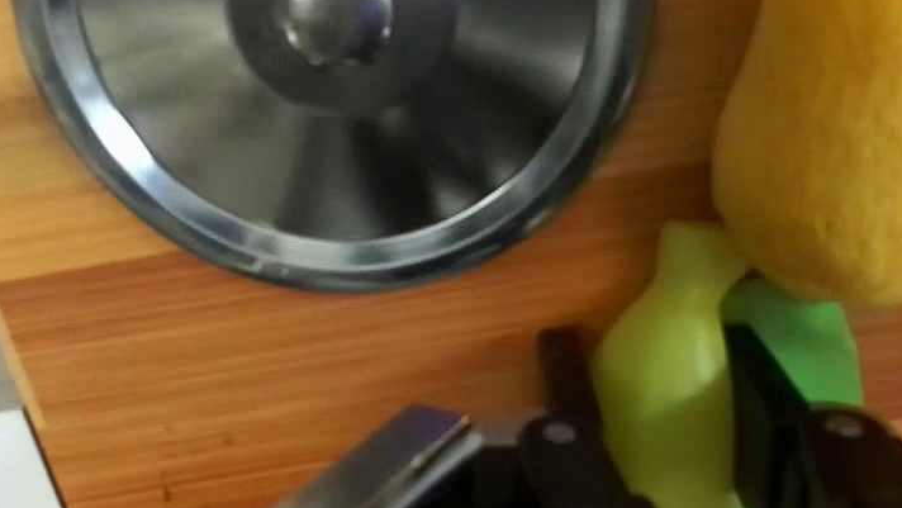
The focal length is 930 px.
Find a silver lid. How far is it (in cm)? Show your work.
Position in the image: (335, 8)
Edge pixels: (29, 61), (639, 61)
Size in pixels = 639 - 29 = 610 px
Actual size ≈ 9.9 cm
Depth = focal length · actual size / size in pixels = 930 · 9.9 / 610 = 15.1 cm
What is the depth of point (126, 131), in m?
0.155
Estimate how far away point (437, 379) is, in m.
0.183
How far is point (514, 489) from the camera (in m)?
0.122
